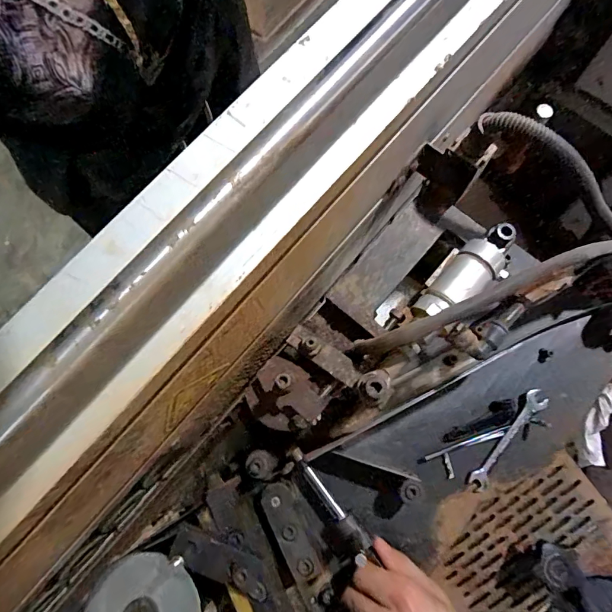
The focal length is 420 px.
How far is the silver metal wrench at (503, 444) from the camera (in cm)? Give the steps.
Edges: (540, 390), (467, 485)
Actual size parallel to the image plane ≈ 12.1 cm
Apparent size = sqrt((540 - 467)^2 + (485 - 390)^2) = 120 px
Distance from the camera = focal length * actual size / apparent size = 420 * 12.1 / 120 = 42.4 cm
